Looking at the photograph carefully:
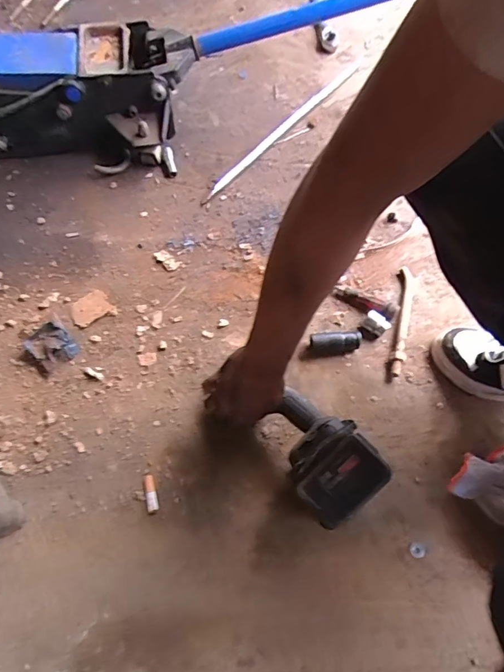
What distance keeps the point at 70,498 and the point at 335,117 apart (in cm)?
93.0

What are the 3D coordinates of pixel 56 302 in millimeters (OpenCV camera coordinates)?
(-334, -54, 751)

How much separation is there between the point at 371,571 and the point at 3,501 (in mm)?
495

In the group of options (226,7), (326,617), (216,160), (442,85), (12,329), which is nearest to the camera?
(442,85)

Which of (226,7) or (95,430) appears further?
(226,7)

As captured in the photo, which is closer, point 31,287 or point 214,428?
point 214,428

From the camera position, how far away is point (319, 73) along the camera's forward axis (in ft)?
3.56

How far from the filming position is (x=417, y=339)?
2.377 ft

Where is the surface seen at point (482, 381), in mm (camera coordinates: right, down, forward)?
(348, 73, 659)

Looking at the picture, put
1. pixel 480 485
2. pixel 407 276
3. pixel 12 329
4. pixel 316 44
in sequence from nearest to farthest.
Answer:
1. pixel 480 485
2. pixel 12 329
3. pixel 407 276
4. pixel 316 44

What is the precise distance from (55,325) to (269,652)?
0.56m

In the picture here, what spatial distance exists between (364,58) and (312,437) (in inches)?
38.54

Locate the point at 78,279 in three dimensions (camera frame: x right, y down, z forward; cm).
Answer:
(-30.7, -9.5, 78.1)

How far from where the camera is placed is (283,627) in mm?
510

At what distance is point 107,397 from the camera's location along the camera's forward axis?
665 mm

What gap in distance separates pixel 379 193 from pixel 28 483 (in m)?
0.57

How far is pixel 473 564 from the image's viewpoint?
1.795ft

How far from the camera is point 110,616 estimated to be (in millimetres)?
506

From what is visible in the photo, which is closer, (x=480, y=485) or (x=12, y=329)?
(x=480, y=485)

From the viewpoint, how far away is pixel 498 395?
65.4 cm

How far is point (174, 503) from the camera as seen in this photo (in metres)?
0.58

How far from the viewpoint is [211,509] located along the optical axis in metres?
0.58

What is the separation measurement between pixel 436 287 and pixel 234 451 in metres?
0.46
